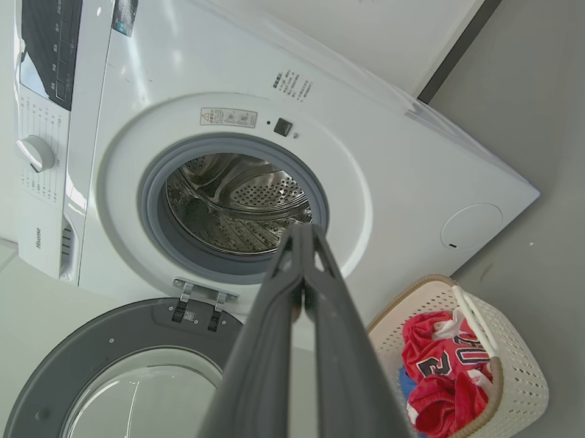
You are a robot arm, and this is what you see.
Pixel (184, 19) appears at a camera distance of 35 centimeters.
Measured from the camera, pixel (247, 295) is 68 centimeters away.
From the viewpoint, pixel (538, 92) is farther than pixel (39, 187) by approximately 12 centimeters.
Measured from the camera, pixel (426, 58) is 91 centimeters away.
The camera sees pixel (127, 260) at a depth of 60 centimeters.
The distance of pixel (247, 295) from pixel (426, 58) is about 88 centimeters.
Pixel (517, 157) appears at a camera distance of 62 centimeters.
